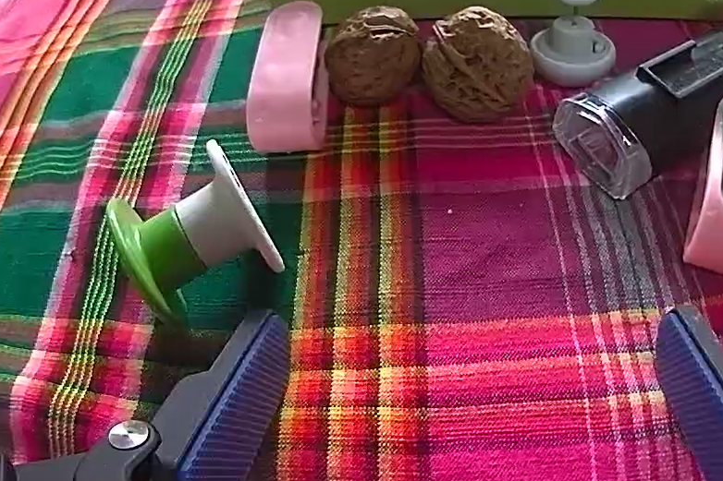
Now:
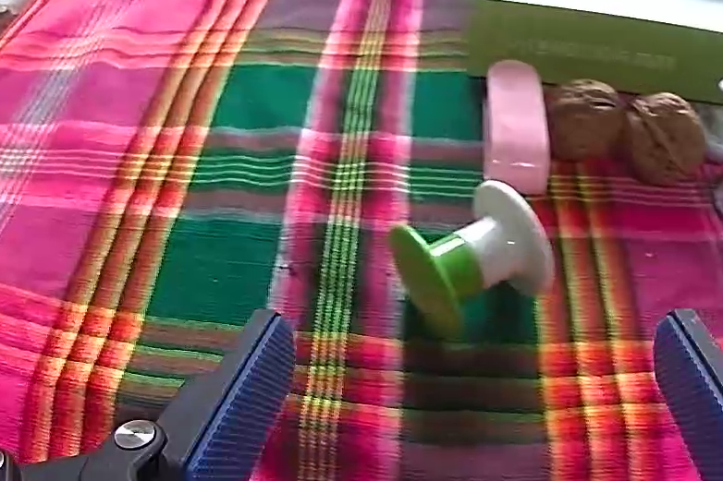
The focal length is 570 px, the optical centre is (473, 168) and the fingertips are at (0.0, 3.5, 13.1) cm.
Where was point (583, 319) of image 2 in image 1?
[348, 298]
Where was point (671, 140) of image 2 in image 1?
[472, 63]
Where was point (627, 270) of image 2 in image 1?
[416, 234]
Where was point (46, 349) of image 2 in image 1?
out of view
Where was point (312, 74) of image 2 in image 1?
[135, 53]
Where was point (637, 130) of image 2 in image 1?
[433, 58]
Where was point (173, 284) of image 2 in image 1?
out of view
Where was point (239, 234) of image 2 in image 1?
[40, 224]
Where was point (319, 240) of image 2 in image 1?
[97, 224]
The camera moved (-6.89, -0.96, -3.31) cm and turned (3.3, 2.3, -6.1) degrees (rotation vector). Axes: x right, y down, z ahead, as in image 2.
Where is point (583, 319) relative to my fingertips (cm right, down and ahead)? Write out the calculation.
In image 1: (348, 298)
Lens distortion: small
Without the rotation = (348, 298) rotated by (-3.3, -2.3, 6.1) degrees = (307, 319)
Shift in x = 307 - 583 = -276 px
Pixels from centre = 307 - 473 = -166 px
Depth = (focal length * move right - pixels from centre * move ahead) / shift = (570 * (-6.89) - (-166) * (-3.31)) / (-276) = (-3927.3 - 549.46) / (-276) = -4476.76 / (-276) = 16.2 cm
Right of the camera: about 3.2 cm
Down from the camera: about 4.5 cm
Offset = (right, down, depth) - fingertips = (3.2, 4.5, 16.2) - (0.0, 3.5, 13.1) = (3.2, 1.0, 3.1) cm
Between the fingers? no
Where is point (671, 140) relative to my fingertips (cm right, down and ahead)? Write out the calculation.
In image 1: (472, 63)
Lens distortion: small
Without the rotation = (472, 63) rotated by (-3.3, -2.3, 6.1) degrees = (459, 96)
Shift in x = 459 - 671 = -212 px
Pixels from centre = 459 - 473 = -14 px
Depth = (focal length * move right - pixels from centre * move ahead) / shift = (570 * (-6.89) - (-14) * (-3.31)) / (-212) = (-3927.3 - 46.34) / (-212) = -3973.64 / (-212) = 18.7 cm
Right of the camera: about 6.8 cm
Down from the camera: about -1.0 cm
Offset = (right, down, depth) - fingertips = (6.8, -1.0, 18.7) - (0.0, 3.5, 13.1) = (6.8, -4.5, 5.6) cm
Between the fingers? no
